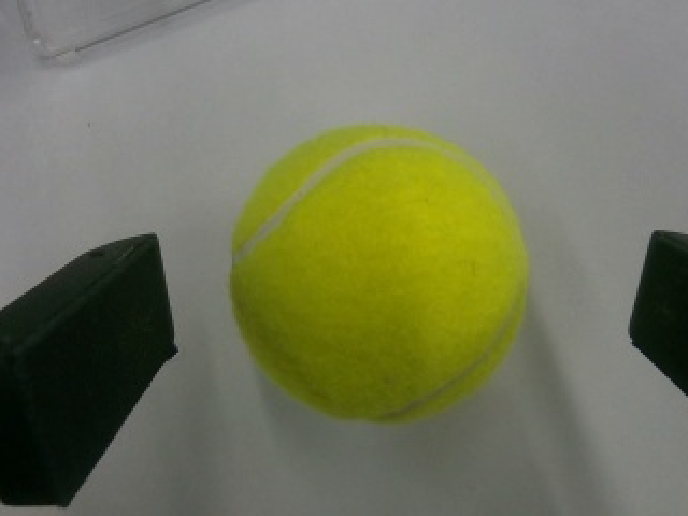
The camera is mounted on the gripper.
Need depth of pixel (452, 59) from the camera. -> 0.159 m
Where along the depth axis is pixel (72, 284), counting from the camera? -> 0.070 m
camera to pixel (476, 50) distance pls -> 0.158 m
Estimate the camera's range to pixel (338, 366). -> 0.085 m
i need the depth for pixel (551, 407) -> 0.132 m
